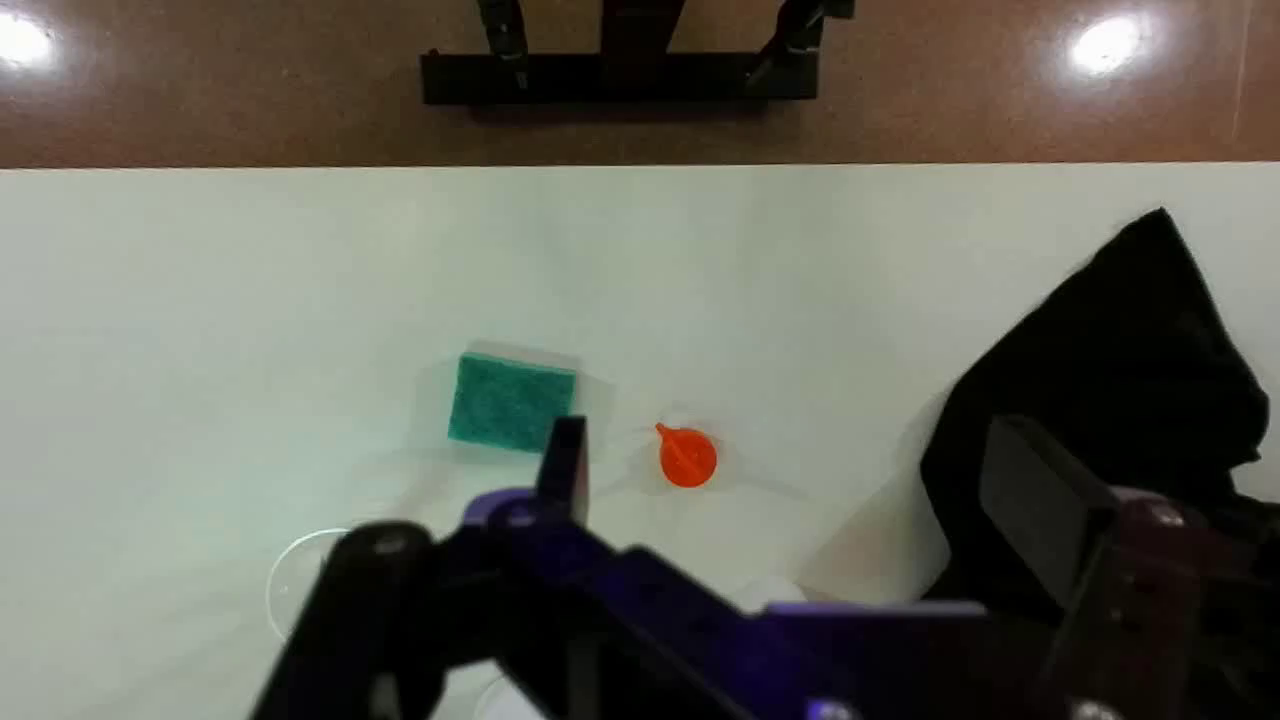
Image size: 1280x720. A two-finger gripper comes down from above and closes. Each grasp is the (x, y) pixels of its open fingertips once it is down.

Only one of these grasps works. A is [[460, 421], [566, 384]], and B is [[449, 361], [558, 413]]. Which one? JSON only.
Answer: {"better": "B", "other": "too_narrow"}

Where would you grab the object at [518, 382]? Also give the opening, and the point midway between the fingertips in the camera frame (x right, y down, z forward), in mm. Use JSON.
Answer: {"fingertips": [[504, 456], [522, 348]], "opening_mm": 80, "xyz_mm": [-95, 29, 528]}

